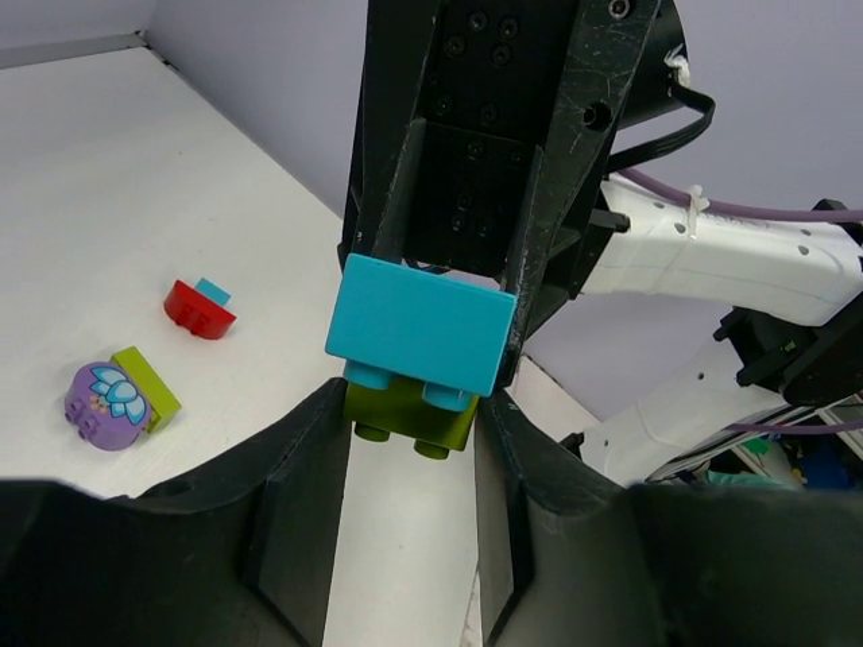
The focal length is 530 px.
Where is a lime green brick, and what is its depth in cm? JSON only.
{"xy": [130, 360], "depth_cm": 40.9}
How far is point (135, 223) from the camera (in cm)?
52.3
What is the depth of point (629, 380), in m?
0.84
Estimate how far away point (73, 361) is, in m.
0.41
